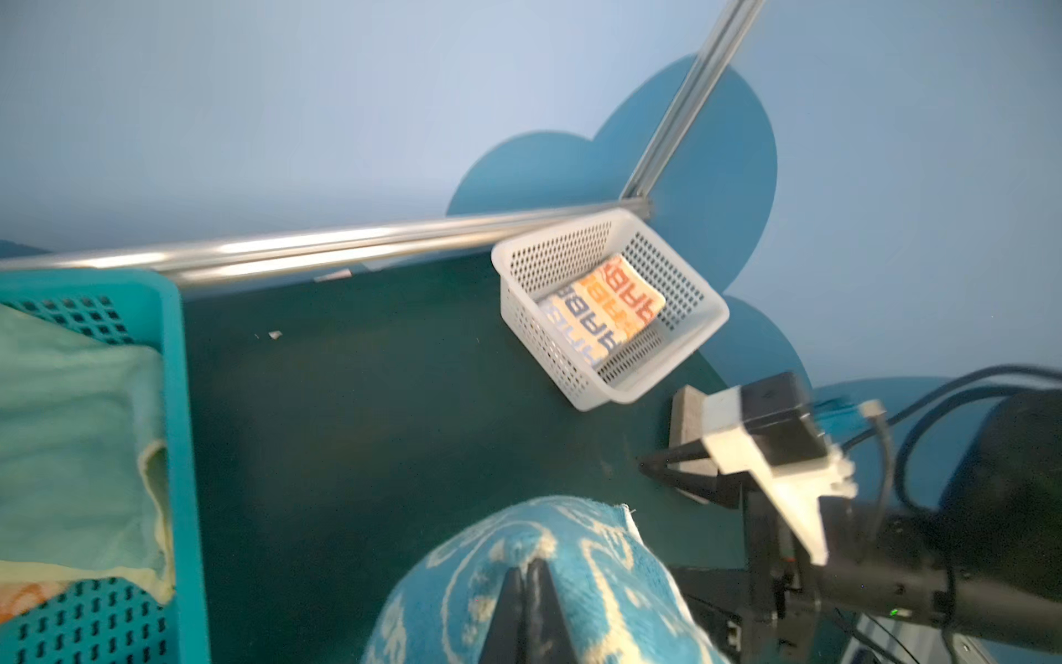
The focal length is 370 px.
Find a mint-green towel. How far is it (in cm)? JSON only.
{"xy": [105, 462], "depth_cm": 28.3}
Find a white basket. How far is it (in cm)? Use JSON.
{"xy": [543, 259], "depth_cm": 56.9}
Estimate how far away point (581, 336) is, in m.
0.563
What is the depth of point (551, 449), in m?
0.477
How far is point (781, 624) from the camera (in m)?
0.191
